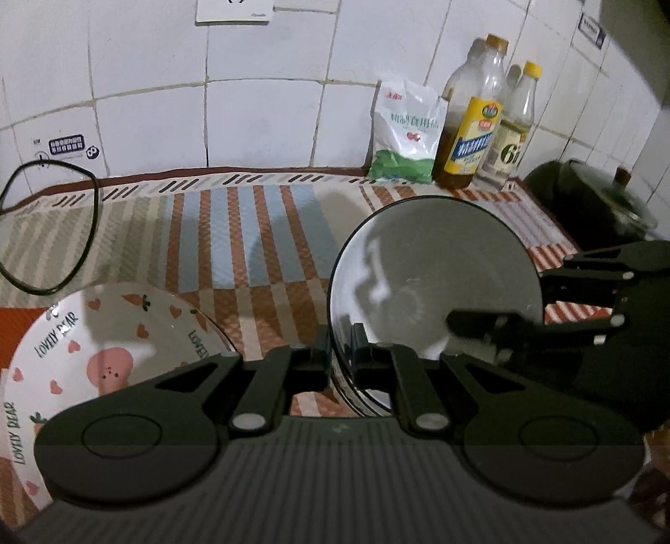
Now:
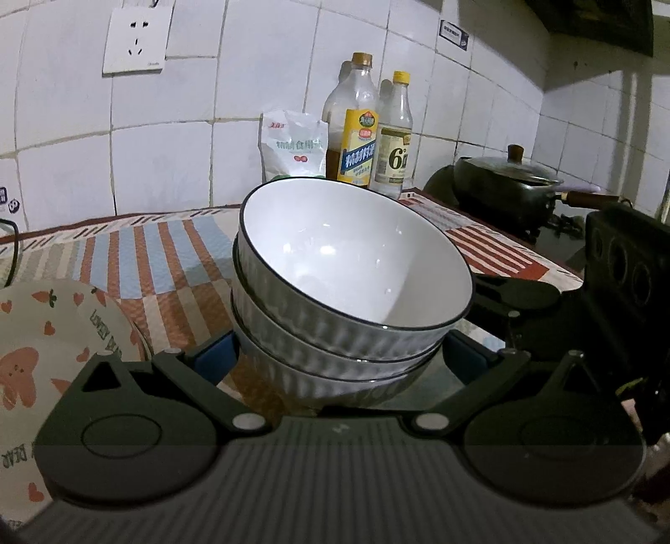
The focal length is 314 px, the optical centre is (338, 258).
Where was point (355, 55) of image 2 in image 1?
[490, 37]
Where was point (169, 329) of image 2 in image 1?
[262, 334]
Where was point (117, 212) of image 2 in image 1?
[209, 164]
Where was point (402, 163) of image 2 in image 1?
[513, 159]
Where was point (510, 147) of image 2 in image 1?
[618, 169]
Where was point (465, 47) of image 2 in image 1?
[600, 46]
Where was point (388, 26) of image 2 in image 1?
[529, 9]
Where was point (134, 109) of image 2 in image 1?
[234, 61]
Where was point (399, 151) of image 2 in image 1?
[513, 147]
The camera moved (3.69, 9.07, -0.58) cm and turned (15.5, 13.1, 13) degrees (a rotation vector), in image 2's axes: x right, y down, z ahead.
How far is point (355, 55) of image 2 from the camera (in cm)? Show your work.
Same point in image 1: (490, 37)
Lens distortion: too large to triangulate
Depth by eye ≈ 43.6 cm
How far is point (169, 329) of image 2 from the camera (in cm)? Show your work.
Same point in image 1: (262, 334)
Lens distortion: too large to triangulate
Depth by eye ≈ 21.1 cm
